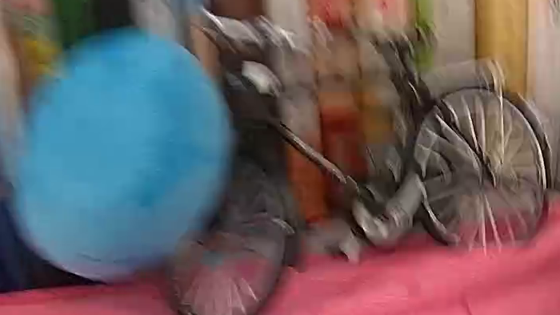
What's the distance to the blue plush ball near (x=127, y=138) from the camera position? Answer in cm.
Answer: Relative to the camera, the blue plush ball near (x=127, y=138) sits at a depth of 16.7 centimeters.
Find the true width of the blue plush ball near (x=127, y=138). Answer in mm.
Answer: The blue plush ball near (x=127, y=138) measures 65 millimeters across.
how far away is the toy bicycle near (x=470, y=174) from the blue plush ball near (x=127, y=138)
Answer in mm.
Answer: The vector from the blue plush ball near (x=127, y=138) to the toy bicycle near (x=470, y=174) has a length of 130 millimeters.
